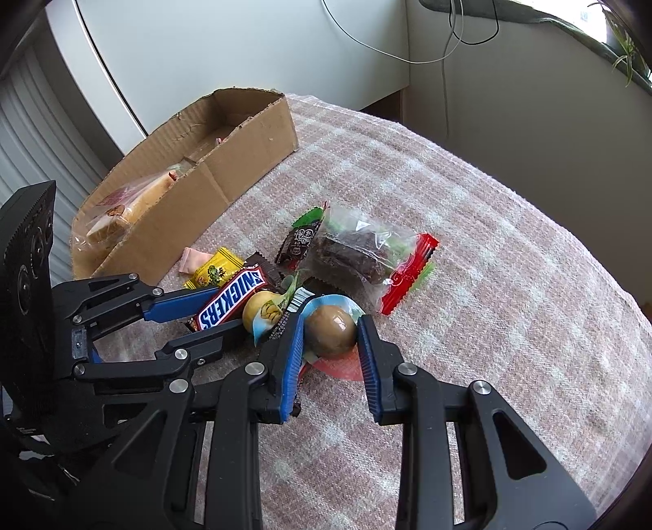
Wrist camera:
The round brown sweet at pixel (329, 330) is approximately 25 mm in width.
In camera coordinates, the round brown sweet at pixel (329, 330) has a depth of 113 mm.
